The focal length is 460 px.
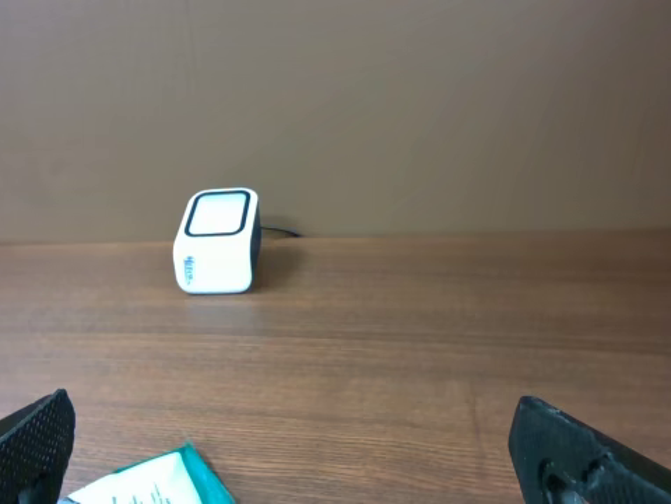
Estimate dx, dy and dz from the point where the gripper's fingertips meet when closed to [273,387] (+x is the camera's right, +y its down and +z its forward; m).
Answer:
(-0.043, 0.077, 0.277)

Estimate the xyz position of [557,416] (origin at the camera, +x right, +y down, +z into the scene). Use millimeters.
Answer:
(39, 29, 85)

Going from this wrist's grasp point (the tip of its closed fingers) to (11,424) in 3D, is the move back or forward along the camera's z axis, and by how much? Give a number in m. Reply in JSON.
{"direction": "back", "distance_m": 0.023}

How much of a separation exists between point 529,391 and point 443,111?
337 millimetres

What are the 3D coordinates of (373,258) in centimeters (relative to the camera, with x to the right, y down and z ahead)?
(4.6, 0.8, 57.4)

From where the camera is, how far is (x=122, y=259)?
23.93 inches

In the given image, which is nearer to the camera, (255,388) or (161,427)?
(161,427)

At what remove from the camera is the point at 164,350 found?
0.421 metres

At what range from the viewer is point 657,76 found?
1.723ft

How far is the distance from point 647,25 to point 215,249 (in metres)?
0.514

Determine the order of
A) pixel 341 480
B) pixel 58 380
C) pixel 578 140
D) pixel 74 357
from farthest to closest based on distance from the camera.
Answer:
pixel 578 140, pixel 74 357, pixel 58 380, pixel 341 480

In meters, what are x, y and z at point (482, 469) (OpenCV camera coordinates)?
(0.093, 0.139, 0.299)

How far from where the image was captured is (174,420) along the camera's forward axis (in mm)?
340

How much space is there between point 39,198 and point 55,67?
200 mm

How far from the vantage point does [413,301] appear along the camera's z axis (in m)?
0.480

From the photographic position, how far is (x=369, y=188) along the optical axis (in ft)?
1.985

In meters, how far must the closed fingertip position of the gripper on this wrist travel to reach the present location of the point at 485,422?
0.279

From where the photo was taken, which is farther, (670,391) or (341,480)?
(670,391)

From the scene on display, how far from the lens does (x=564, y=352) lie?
15.79 inches

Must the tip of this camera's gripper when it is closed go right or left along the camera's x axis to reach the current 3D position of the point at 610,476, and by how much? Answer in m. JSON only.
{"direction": "right", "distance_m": 0.050}

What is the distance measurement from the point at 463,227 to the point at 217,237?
325 mm

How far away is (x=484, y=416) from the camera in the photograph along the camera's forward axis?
33.9 centimetres

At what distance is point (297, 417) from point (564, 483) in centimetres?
28.1

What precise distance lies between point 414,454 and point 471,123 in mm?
397

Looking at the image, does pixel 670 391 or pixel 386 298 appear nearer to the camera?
pixel 670 391

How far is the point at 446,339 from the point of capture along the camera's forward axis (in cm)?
42.2

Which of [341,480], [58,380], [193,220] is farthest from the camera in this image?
[193,220]
